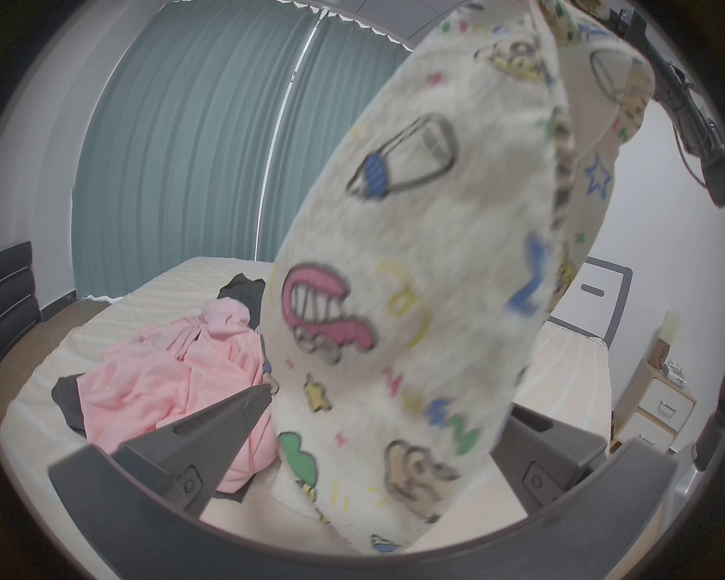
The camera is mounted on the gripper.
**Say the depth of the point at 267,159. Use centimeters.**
112.8 cm

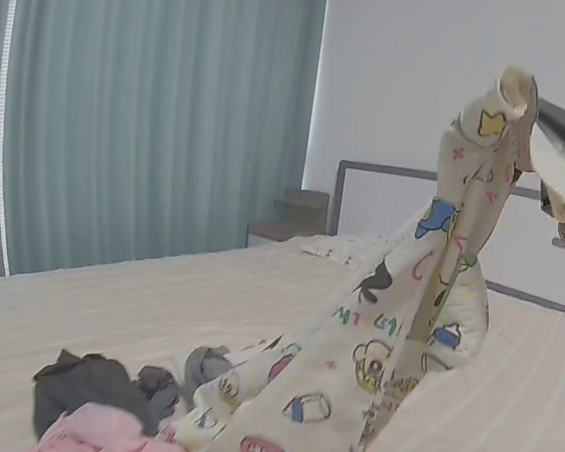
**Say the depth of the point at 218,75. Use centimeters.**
179.0 cm

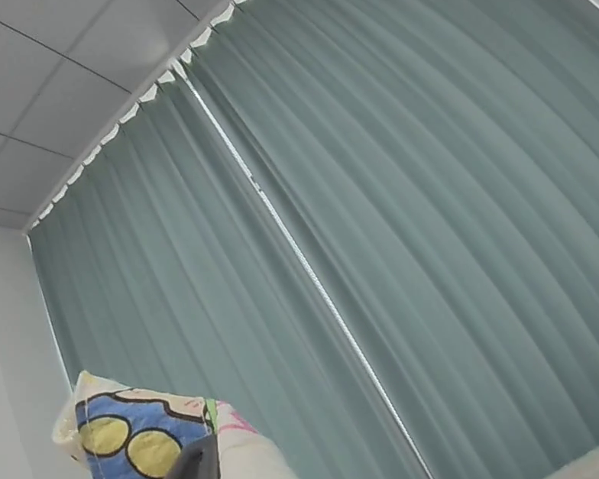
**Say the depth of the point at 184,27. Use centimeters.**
201.3 cm

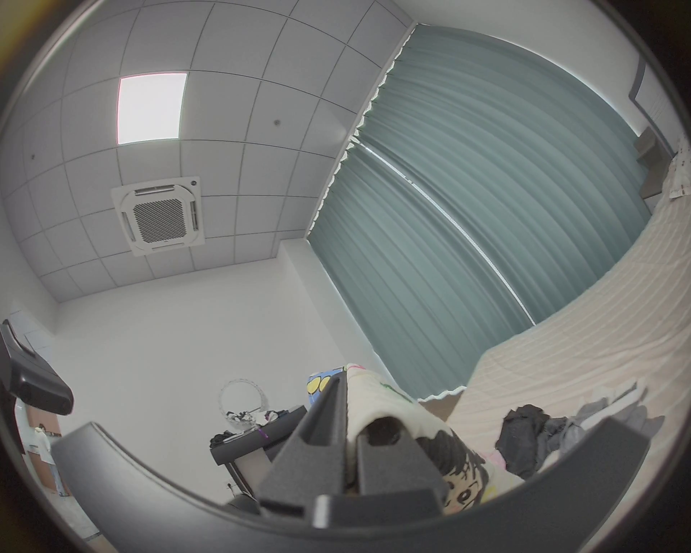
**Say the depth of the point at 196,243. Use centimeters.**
190.1 cm

